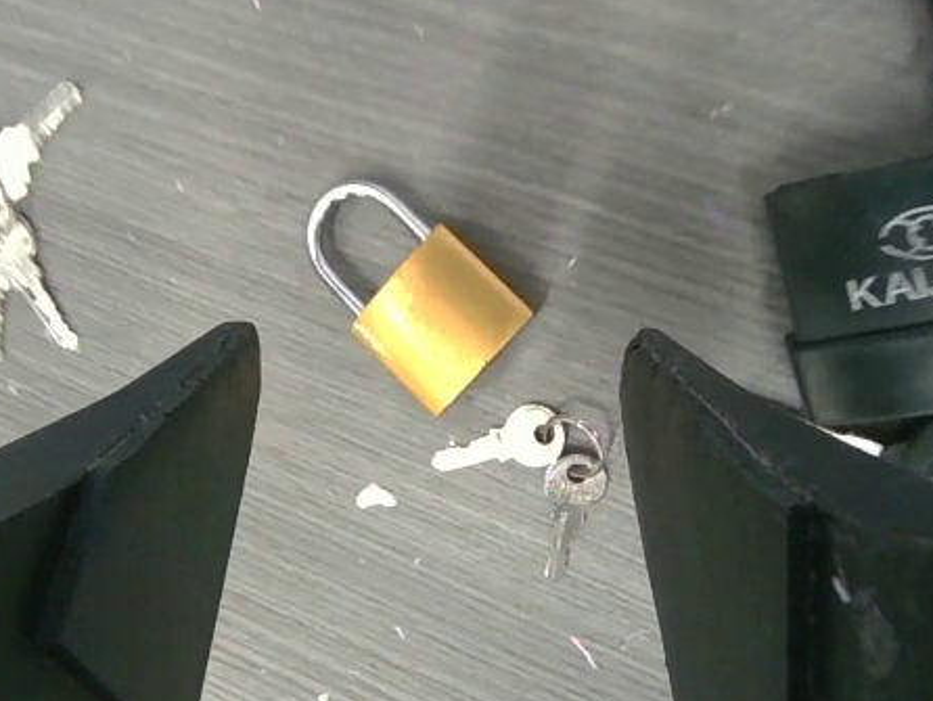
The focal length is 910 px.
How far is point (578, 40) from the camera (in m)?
0.207
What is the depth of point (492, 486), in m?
0.227
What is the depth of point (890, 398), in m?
0.172
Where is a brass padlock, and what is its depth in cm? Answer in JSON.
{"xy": [446, 314], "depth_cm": 21.2}
